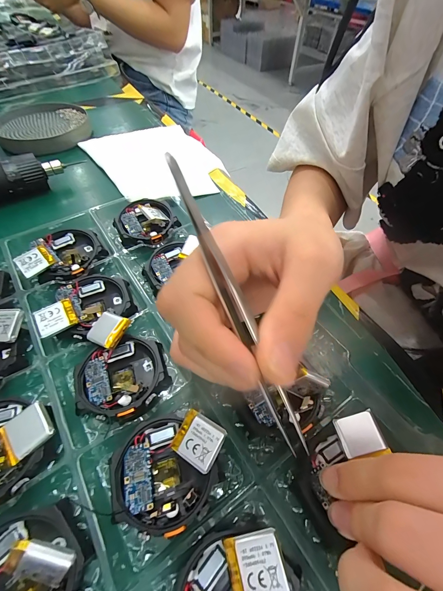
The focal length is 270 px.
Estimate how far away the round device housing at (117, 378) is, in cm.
16.4
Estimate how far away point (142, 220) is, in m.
0.23
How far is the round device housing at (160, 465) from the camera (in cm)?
13.1
